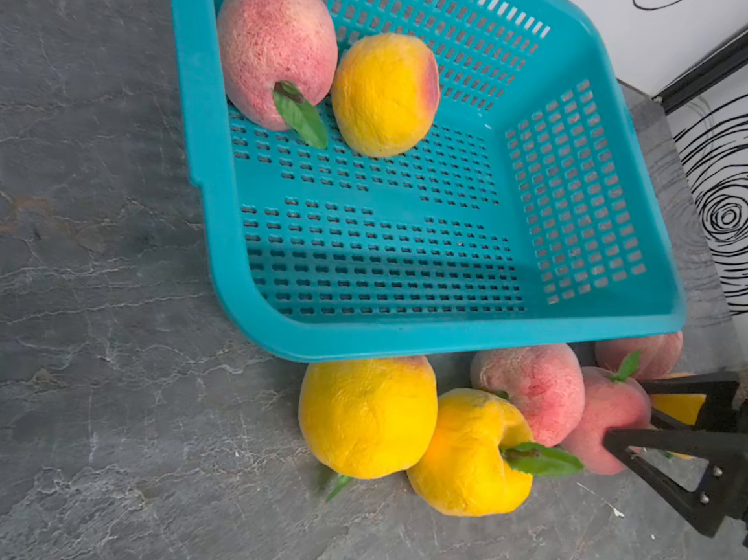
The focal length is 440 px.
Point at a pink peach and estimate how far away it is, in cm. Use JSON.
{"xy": [617, 401], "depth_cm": 32.7}
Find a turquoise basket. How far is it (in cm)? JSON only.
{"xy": [492, 239], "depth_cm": 39.4}
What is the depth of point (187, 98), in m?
0.156
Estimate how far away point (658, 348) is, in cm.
38.9
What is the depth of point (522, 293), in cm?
39.8
